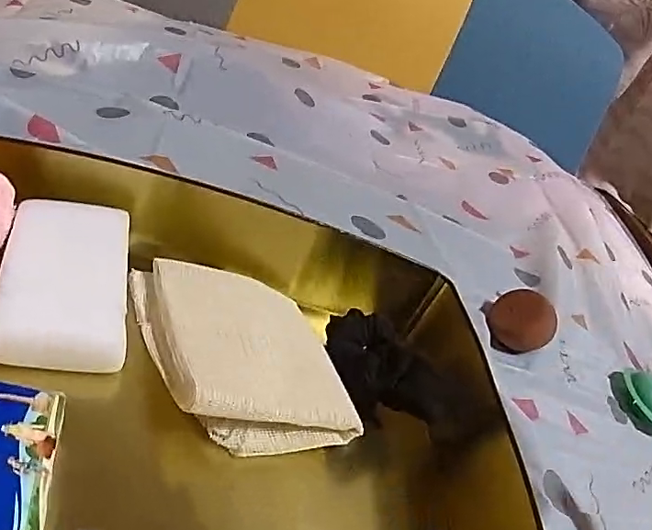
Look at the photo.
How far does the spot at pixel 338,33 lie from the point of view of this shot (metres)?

0.944

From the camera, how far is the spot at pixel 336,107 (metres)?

0.711

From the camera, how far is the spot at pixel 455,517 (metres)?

0.230

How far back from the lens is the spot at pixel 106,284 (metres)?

0.228

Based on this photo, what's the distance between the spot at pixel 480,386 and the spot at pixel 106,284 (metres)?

0.173

